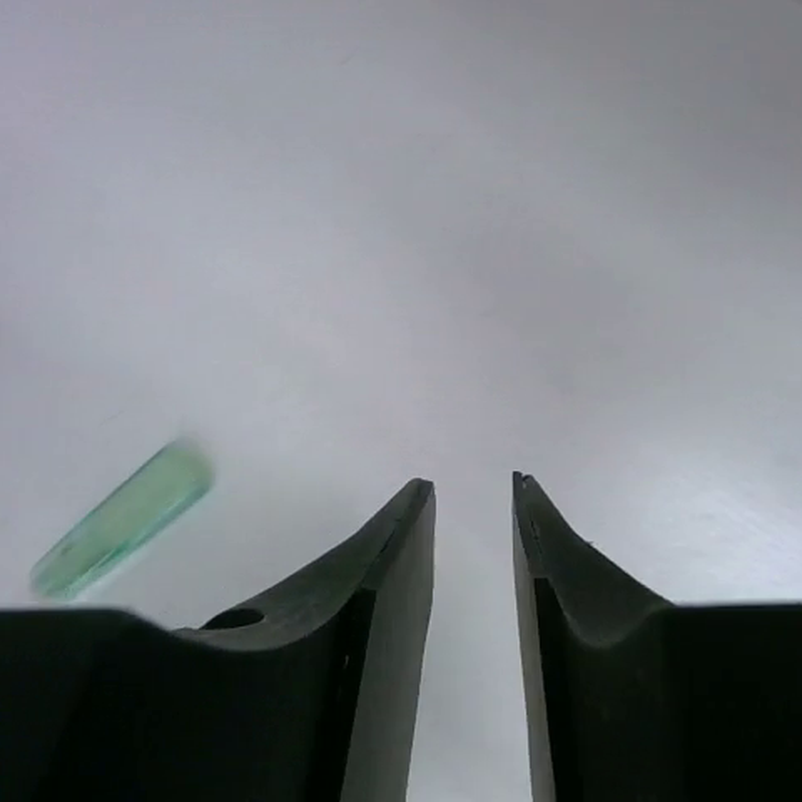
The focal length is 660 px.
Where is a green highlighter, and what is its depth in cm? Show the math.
Position in the image: (176, 477)
Opposite edges: (42, 595), (201, 455)
Size in pixels = √((201 - 42)² + (595 - 455)²) = 212 px
Physical size ≈ 8.7 cm
Distance = focal length × physical size / size in pixels = 660 × 8.7 / 212 = 27.1 cm
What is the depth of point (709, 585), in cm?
26.6
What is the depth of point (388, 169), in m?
0.323
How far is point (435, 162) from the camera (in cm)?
32.1
